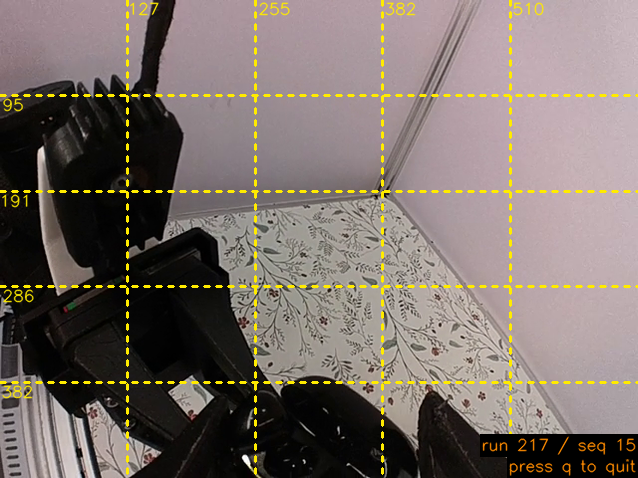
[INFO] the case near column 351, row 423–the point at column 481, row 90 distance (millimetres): 690
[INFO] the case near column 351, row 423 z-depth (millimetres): 87
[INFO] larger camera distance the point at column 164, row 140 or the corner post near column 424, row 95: corner post near column 424, row 95
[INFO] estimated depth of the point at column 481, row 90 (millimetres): 590
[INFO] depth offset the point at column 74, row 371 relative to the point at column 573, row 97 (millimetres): -327
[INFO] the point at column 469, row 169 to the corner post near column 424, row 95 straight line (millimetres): 201
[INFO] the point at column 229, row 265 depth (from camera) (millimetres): 547
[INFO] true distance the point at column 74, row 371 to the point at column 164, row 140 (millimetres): 105
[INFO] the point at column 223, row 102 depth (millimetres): 535
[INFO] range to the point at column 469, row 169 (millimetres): 654
